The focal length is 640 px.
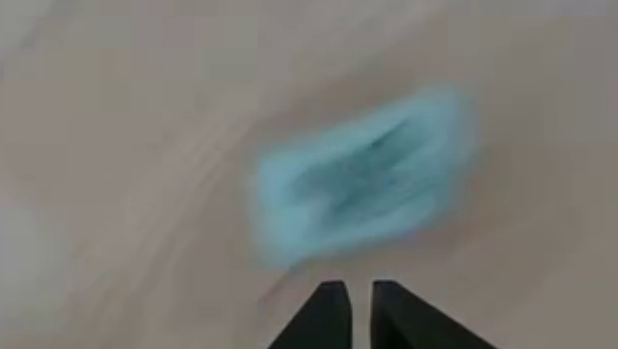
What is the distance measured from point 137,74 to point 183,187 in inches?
1.28

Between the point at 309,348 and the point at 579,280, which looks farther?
the point at 579,280

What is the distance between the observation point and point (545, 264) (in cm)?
17.0

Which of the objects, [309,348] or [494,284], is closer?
[309,348]

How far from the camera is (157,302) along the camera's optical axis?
17.9 cm

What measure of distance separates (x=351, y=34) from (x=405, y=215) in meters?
0.049

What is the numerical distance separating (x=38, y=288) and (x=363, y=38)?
0.115 meters

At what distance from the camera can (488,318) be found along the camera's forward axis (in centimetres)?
17.3

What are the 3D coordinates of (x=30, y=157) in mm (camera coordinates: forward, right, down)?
(176, -78, -5)

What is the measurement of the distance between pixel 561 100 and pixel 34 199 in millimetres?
144

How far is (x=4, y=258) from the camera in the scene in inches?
7.12

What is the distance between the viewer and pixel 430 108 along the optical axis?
0.545 ft

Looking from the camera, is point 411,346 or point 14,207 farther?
point 14,207

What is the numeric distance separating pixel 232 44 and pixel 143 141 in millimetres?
36

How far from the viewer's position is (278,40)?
167mm

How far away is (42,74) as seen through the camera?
6.81 inches

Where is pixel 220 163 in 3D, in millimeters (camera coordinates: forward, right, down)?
(173, -24, -3)

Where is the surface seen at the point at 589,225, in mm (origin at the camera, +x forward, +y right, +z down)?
(168, 73, 13)

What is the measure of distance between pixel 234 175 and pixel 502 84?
0.073 meters

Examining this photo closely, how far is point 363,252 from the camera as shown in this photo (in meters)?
0.173

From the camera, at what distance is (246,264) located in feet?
0.577
